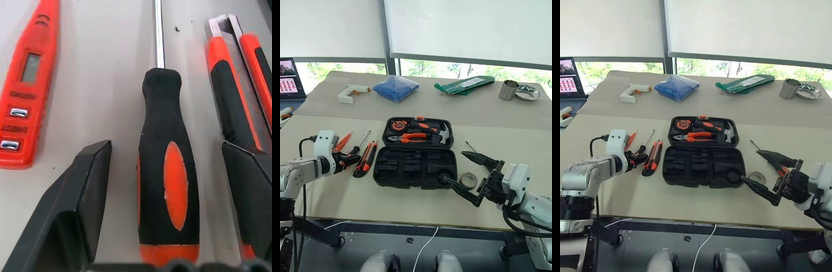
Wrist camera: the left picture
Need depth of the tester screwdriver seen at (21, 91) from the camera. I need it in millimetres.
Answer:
approx. 99 millimetres
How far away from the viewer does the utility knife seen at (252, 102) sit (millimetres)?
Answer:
approx. 109 millimetres
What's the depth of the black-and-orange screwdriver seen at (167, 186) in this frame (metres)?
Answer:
approx. 0.081 metres
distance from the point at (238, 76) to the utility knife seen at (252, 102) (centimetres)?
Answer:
approx. 1.6 centimetres
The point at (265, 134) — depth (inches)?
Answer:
approx. 4.0 inches
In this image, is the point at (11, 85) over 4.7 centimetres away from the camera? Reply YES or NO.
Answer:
YES
